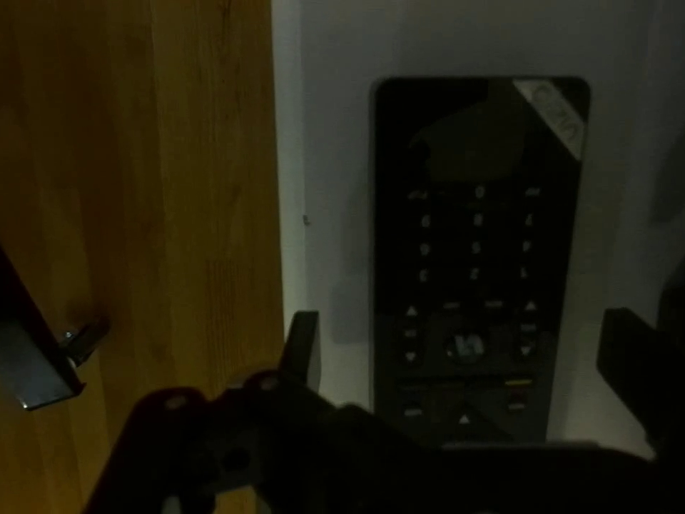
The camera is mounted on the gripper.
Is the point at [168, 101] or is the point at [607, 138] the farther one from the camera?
the point at [168, 101]
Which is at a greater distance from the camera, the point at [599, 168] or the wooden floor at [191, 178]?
the wooden floor at [191, 178]
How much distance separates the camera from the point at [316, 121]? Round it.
approx. 15 cm
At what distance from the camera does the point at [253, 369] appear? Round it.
approx. 88 cm
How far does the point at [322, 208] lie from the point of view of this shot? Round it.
approx. 15 cm
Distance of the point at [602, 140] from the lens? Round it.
approx. 15 cm
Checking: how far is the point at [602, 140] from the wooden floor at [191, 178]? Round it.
approx. 68 cm
